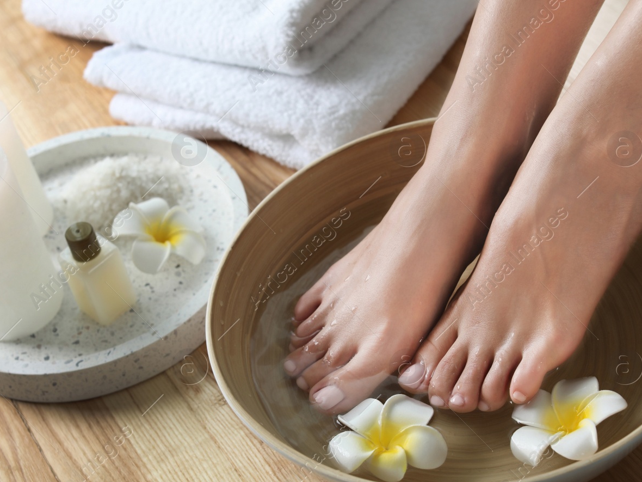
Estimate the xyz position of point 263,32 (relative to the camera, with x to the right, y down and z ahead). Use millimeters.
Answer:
(-77, -277, 988)

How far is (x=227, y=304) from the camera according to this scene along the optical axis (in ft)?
2.30

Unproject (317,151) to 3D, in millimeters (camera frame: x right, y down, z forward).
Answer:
(-5, -119, 985)

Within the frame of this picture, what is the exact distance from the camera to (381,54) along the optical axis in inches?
41.1

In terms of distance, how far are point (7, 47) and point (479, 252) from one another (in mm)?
927

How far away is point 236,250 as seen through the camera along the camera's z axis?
0.72 metres

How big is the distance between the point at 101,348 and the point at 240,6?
526 millimetres

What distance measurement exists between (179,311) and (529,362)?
37 cm

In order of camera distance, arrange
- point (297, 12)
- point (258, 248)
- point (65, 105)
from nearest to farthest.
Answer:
point (258, 248) < point (297, 12) < point (65, 105)

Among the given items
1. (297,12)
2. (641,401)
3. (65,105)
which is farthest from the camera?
(65,105)

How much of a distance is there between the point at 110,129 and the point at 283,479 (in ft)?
1.82

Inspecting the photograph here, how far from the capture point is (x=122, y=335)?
2.68ft

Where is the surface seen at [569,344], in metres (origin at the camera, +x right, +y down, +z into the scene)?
(0.23, 0.09, 0.67)

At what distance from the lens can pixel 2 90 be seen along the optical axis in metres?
1.19

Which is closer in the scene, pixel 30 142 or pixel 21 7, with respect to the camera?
pixel 30 142

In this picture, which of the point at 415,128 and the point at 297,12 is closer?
the point at 415,128

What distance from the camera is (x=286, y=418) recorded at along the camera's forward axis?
2.22 ft

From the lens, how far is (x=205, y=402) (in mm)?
779

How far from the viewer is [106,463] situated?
74 centimetres

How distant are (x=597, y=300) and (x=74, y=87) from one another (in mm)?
874

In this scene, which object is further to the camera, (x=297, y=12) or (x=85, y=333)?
(x=297, y=12)

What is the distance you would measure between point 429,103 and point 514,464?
585 mm

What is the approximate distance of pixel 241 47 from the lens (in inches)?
40.0
